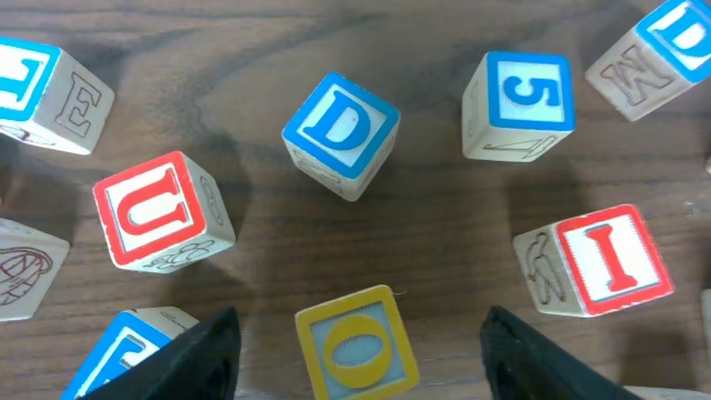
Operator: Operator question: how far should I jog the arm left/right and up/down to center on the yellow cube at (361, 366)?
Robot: Right by 2mm and down by 15mm
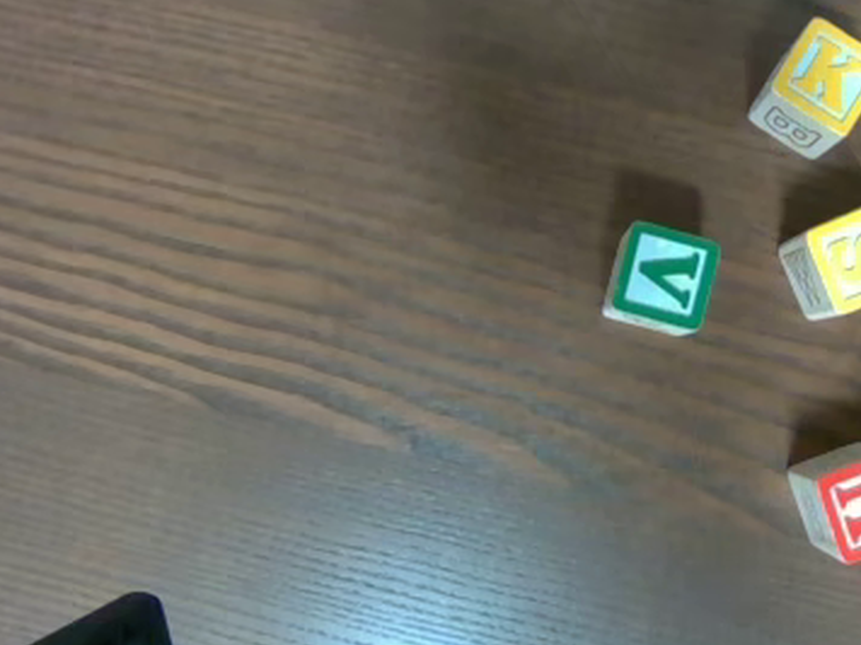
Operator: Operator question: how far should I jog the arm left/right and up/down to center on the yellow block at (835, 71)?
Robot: Right by 98mm and up by 46mm
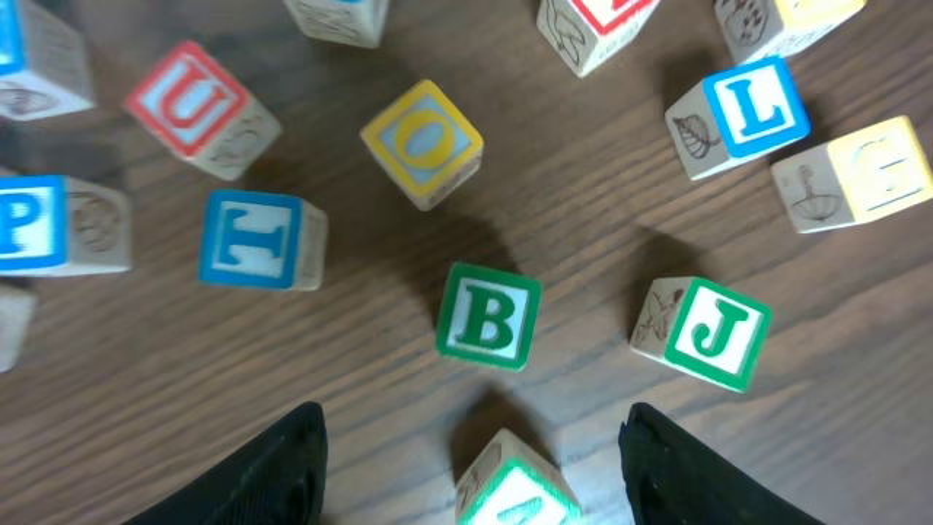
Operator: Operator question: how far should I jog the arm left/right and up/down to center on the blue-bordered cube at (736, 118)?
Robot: Right by 92mm and up by 46mm
